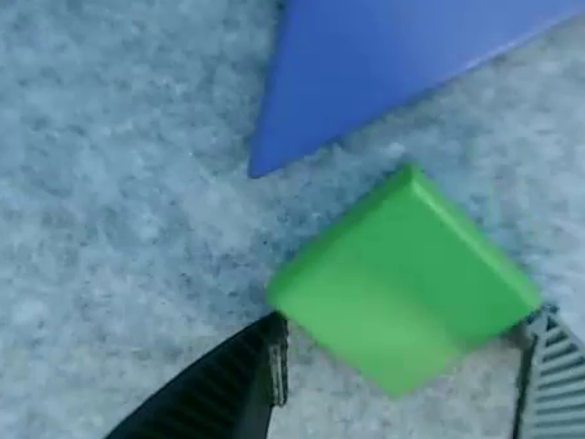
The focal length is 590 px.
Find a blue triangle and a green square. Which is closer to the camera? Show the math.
Blue triangle: at (396, 9), depth: about 7.8 cm
Green square: at (402, 288), depth: about 10.0 cm
Comparison: 7.8 < 10.0
Closer to the camera: blue triangle
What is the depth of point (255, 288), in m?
0.115
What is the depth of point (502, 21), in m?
0.078
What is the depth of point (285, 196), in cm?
10.4
